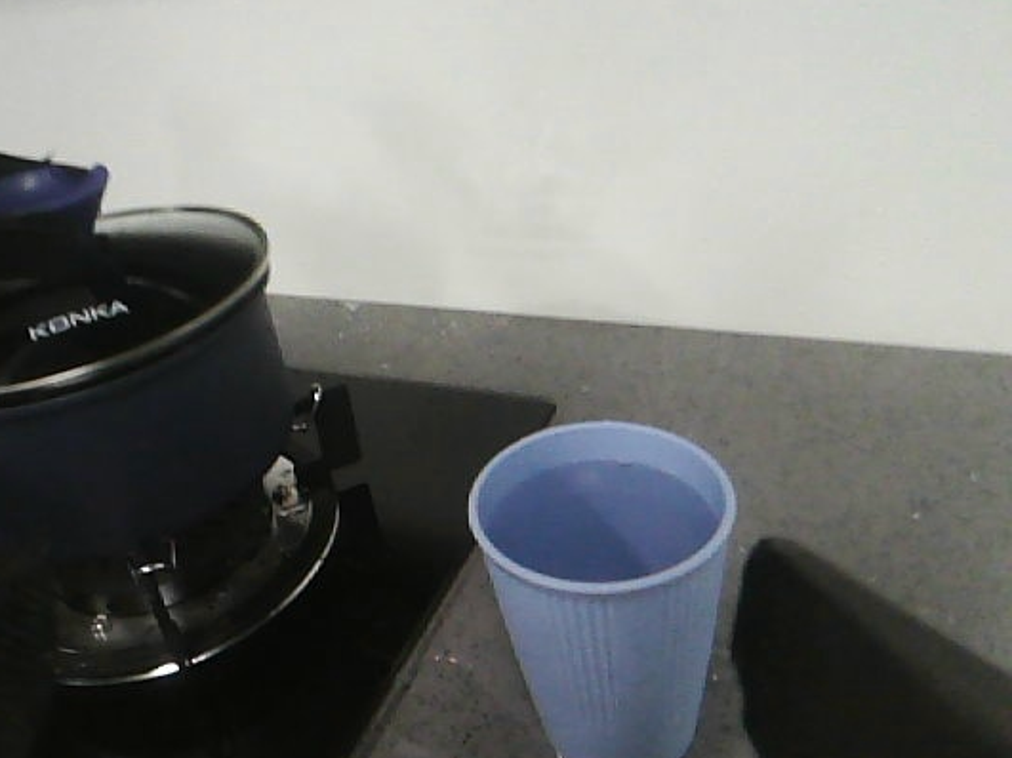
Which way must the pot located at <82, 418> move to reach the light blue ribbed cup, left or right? right
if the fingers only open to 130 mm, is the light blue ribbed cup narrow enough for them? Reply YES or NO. YES.
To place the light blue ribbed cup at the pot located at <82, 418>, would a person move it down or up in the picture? up
